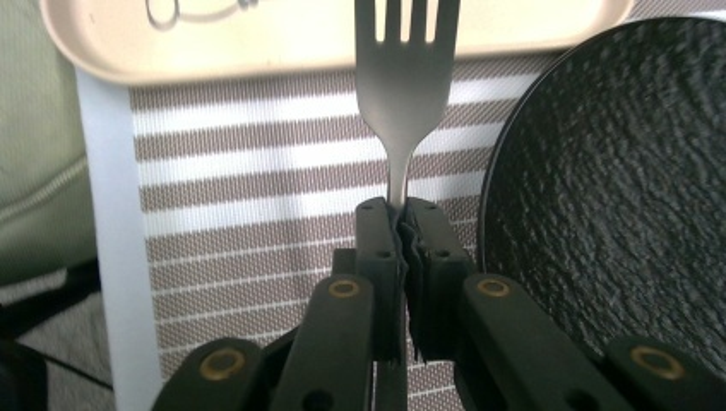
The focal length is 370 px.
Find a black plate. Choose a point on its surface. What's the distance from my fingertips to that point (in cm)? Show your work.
Where the fingertips would meet: at (391, 227), depth ~ 11.2 cm
Black plate: at (603, 216), depth ~ 18.0 cm
Ahead = object depth - fingertip depth = 18.0 - 11.2 = 6.8 cm
Right of the fingertips ~ 10.8 cm
Down from the fingertips ~ -0.1 cm
Total distance = sqrt(ahead**2 + right**2 + down**2) = sqrt(6.8**2 + 10.8**2 + (-0.1)**2) = 12.8 cm
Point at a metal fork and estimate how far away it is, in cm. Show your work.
Pixel: (401, 67)
Opposite edges: (360, 106), (444, 106)
Apparent size = 444 - 360 = 84 px
Physical size ~ 2.2 cm
Distance = focal length * physical size / apparent size = 370 * 2.2 / 84 = 9.7 cm
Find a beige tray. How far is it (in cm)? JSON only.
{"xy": [134, 47], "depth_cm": 16.3}
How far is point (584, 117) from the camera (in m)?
0.17
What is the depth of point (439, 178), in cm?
18.1
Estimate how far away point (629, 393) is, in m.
0.05
